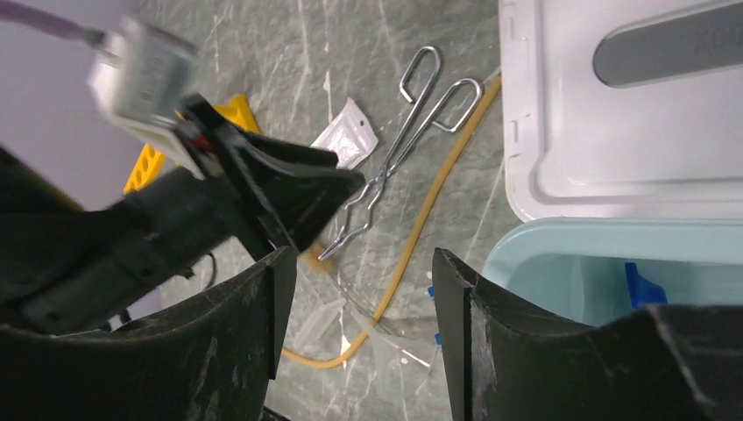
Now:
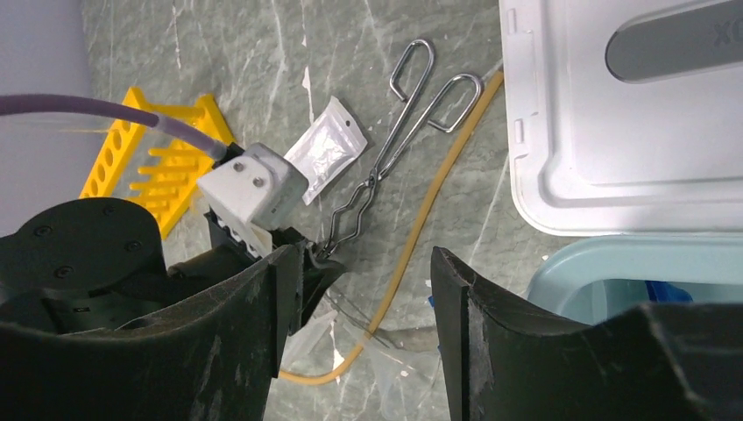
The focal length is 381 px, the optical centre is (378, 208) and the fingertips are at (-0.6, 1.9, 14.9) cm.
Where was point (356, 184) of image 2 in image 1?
[367, 180]
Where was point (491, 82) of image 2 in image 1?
[491, 86]
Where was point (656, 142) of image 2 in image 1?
[639, 144]
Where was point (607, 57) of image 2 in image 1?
[595, 63]
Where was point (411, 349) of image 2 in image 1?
[411, 337]
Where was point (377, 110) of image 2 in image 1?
[388, 111]
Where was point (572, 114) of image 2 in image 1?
[562, 116]
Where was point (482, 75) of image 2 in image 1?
[483, 80]
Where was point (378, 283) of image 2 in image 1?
[384, 274]
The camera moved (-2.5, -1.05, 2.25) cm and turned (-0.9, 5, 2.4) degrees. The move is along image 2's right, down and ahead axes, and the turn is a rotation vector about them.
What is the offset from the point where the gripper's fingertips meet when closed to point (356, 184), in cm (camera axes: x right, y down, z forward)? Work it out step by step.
Match in image 1: (367, 180)
Lens distortion: small
With the camera's turn undone = (367, 180) rotated by (0.9, -5, -2.4) degrees = (332, 175)
Shift in x = 332 - 356 = -24 px
Pixels from centre = 332 - 378 = -46 px
Depth = (focal length · move right - pixels from centre · move ahead) / shift = (381 · (-2.5) - (-46) · 2.25) / (-24) = (-952.5 - (-103.5)) / (-24) = -849 / (-24) = 35.4 cm
Right of the camera = (x - centre x) · depth / focal length = (356 - 378) · 35.4 / 381 = -2.0 cm
Down from the camera = (y - centre y) · depth / focal length = (184 - 208) · 35.4 / 381 = -2.2 cm
From the fingertips = (right, down, depth) - fingertips = (-2.0, -2.2, 35.4) - (-0.6, 1.9, 14.9) = (-1.4, -4.1, 20.5) cm
Between the fingers? no
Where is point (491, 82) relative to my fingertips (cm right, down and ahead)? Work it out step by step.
Match in image 1: (491, 86)
Lens distortion: small
With the camera's turn undone = (491, 86) rotated by (0.9, -5, -2.4) degrees = (451, 78)
Shift in x = 451 - 491 = -40 px
Pixels from centre = 451 - 378 = 73 px
Depth = (focal length · move right - pixels from centre · move ahead) / shift = (381 · (-2.5) - 73 · 2.25) / (-40) = (-952.5 - 164.25) / (-40) = -1116.75 / (-40) = 27.9 cm
Right of the camera ≈ 8.4 cm
Down from the camera ≈ -9.4 cm
From the fingertips = (right, down, depth) - fingertips = (8.4, -9.4, 27.9) - (-0.6, 1.9, 14.9) = (9.0, -11.3, 13.0) cm
Between the fingers? no
